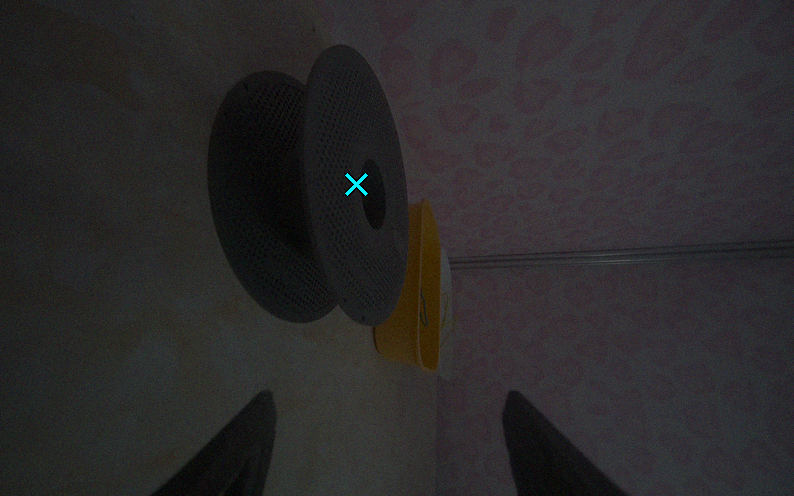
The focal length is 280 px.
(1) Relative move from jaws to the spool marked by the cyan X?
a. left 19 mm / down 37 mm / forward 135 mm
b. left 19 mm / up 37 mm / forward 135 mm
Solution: b.
